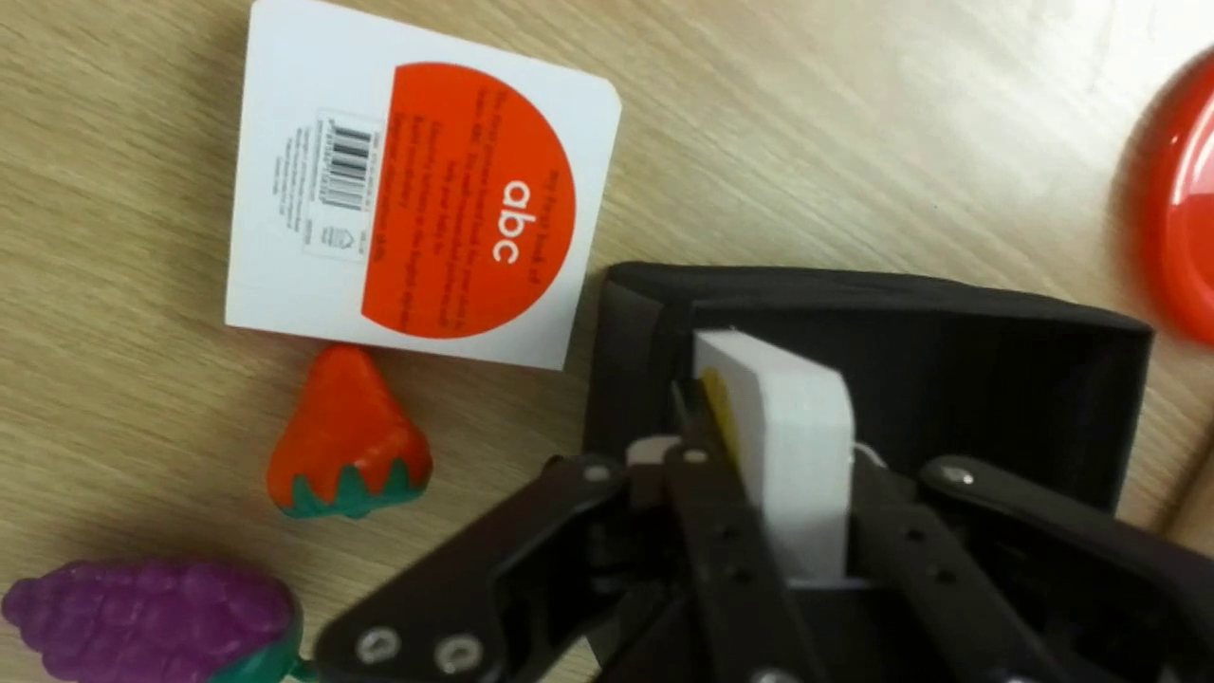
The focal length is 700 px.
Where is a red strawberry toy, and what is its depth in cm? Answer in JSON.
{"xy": [345, 435], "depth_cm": 18.8}
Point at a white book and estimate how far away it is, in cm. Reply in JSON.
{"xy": [466, 200], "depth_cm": 20.1}
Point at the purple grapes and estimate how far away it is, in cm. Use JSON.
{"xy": [156, 616], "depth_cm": 19.2}
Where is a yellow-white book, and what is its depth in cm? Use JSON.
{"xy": [810, 408], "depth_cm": 11.2}
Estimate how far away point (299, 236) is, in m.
0.193
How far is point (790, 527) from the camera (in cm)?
11.2
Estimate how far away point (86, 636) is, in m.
0.189
